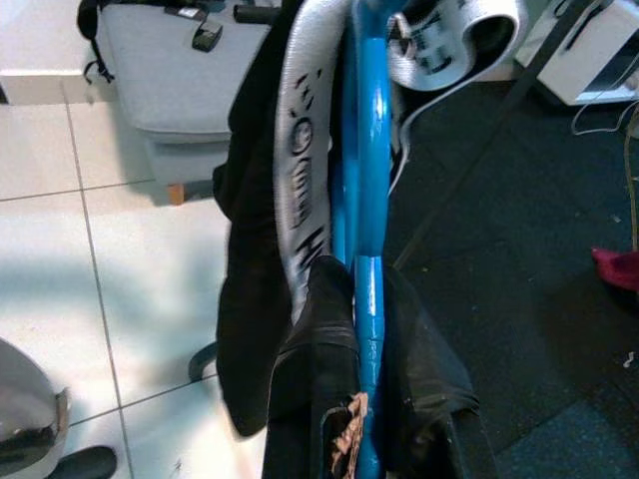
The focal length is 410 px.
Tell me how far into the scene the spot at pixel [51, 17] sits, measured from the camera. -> 93.5cm
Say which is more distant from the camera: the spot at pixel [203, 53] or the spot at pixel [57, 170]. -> the spot at pixel [57, 170]
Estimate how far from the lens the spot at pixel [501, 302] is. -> 103.8cm
